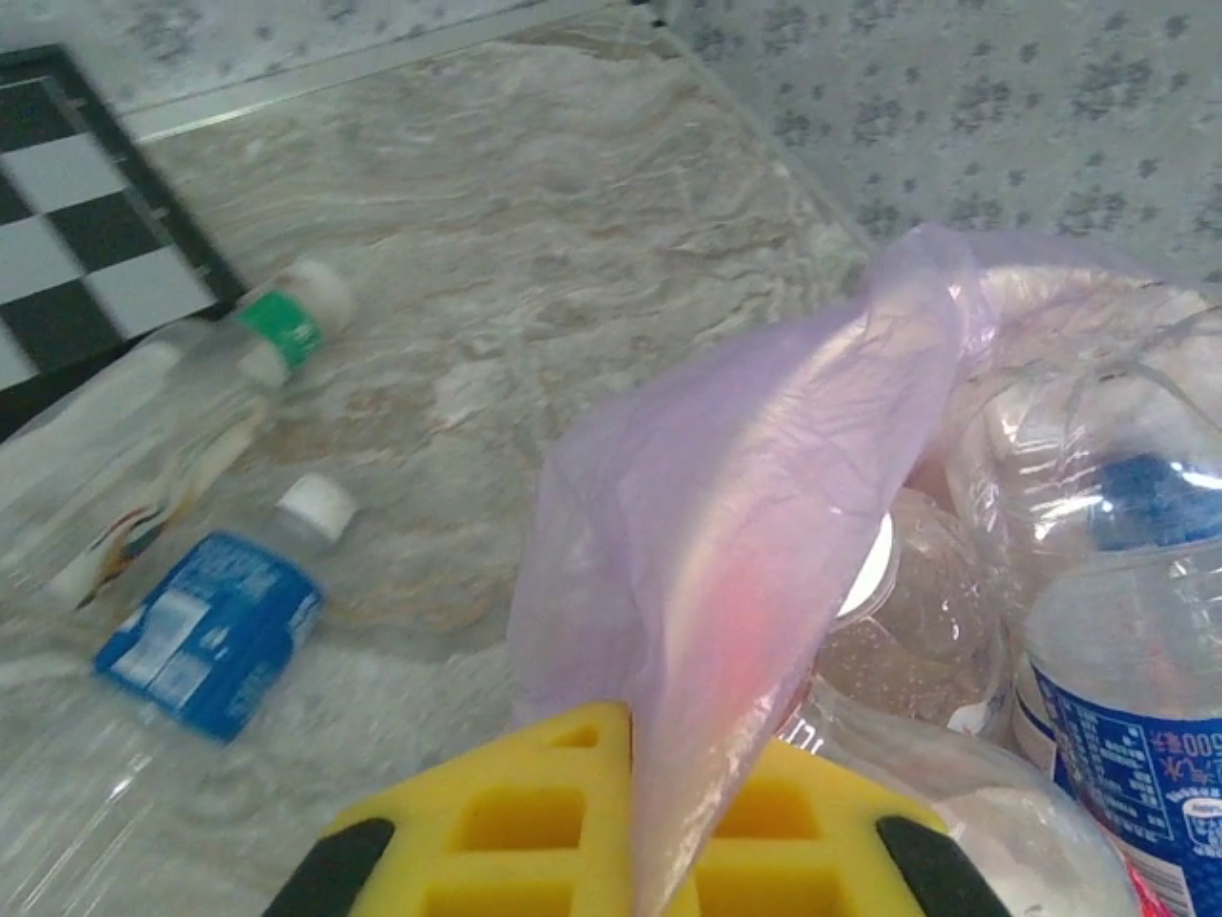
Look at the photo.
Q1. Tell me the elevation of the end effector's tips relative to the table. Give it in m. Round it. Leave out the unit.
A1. 0.29

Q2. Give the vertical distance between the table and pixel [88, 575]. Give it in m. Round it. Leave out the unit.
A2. 0.05

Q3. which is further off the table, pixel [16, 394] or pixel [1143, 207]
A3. pixel [1143, 207]

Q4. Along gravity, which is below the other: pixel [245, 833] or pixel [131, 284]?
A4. pixel [245, 833]

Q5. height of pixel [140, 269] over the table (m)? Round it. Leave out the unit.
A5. 0.04

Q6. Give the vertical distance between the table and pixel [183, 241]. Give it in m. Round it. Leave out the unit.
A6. 0.04

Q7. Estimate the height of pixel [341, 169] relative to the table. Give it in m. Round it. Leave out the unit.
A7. 0.00

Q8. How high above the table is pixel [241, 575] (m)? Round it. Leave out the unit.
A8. 0.06

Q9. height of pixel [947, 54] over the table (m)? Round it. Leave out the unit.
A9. 0.11

